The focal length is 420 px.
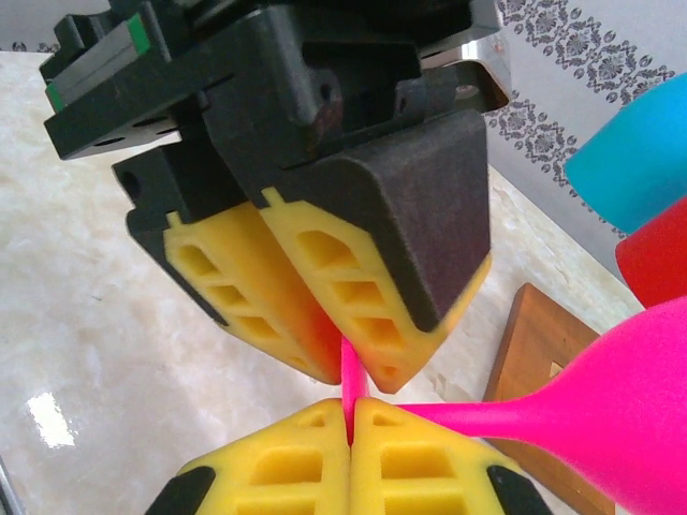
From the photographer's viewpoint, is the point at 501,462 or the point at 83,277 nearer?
the point at 501,462

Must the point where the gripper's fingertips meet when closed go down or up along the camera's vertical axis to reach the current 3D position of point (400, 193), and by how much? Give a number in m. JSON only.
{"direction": "up", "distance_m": 0.046}

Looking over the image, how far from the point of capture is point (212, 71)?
6.2 centimetres

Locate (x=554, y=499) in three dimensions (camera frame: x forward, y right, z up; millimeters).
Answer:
(333, 168, -189)

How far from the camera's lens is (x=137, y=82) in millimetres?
70

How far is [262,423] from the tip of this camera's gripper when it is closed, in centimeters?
20.8

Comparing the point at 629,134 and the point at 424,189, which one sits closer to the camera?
the point at 424,189

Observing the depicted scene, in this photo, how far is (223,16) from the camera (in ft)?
0.210

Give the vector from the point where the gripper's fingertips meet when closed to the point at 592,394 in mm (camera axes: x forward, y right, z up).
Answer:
(24, 69, -2)

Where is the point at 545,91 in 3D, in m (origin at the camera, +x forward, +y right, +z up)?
(0.660, 0.318, 0.269)

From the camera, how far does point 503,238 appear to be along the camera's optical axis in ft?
1.870

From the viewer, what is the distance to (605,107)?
614 millimetres

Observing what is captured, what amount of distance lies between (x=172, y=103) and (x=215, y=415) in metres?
0.244

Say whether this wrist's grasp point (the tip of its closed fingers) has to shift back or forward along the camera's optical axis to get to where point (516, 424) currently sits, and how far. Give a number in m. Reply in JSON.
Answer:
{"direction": "forward", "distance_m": 0.030}

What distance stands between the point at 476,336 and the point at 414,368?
0.353 m

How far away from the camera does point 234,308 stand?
10.5cm

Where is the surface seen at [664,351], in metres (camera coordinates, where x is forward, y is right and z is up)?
(0.114, 0.088, -0.024)

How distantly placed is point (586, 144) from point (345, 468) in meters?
0.311

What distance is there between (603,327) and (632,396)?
48.8 cm

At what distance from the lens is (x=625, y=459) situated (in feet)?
0.377

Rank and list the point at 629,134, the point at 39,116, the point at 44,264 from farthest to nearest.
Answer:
the point at 39,116, the point at 44,264, the point at 629,134

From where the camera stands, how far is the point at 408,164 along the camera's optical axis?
0.224 ft

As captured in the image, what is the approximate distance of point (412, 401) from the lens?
1.119 feet

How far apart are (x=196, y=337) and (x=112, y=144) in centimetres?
22.8

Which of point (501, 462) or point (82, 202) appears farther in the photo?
point (82, 202)

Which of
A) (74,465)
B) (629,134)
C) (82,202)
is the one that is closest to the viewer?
(74,465)
